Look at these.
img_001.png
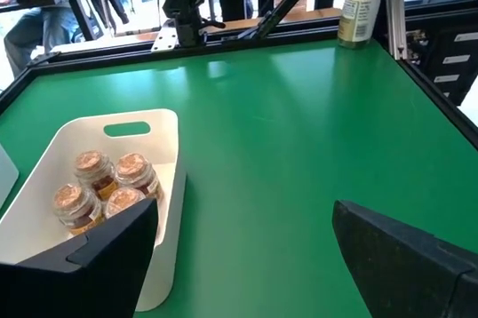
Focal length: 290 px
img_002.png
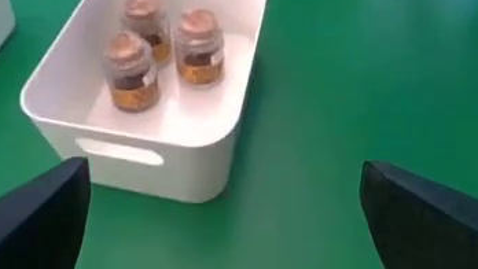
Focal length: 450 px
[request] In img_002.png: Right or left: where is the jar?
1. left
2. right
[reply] 1
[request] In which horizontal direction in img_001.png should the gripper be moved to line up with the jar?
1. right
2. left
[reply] 2
